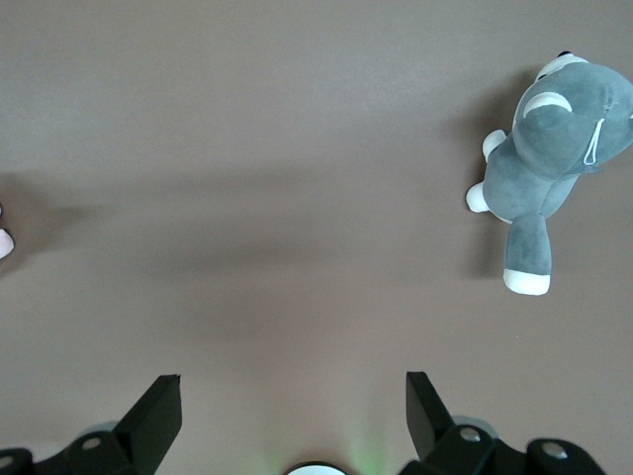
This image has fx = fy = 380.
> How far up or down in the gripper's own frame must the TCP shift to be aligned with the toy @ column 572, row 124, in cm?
up by 14.7 cm
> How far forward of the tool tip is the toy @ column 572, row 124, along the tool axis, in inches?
8.7 in
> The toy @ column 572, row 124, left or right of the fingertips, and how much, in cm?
right by 25.9 cm
